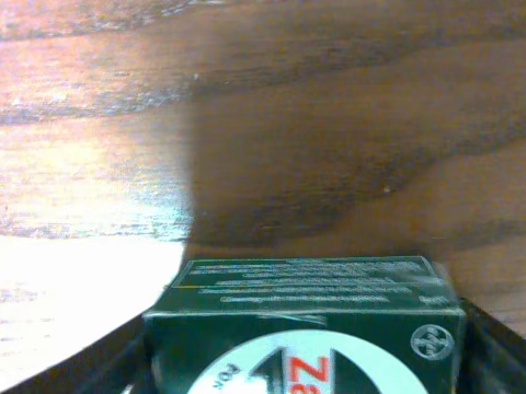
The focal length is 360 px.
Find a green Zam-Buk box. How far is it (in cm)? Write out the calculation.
Pixel: (293, 326)
Edges: (147, 325), (464, 325)
Size in the image = 464 − 147 = 317 px
Physical size ≈ 6.2 cm
Depth = focal length × physical size / size in the image = 360 × 6.2 / 317 = 7.0 cm
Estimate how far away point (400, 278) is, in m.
0.079
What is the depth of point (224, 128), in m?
0.084
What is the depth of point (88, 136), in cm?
8.5
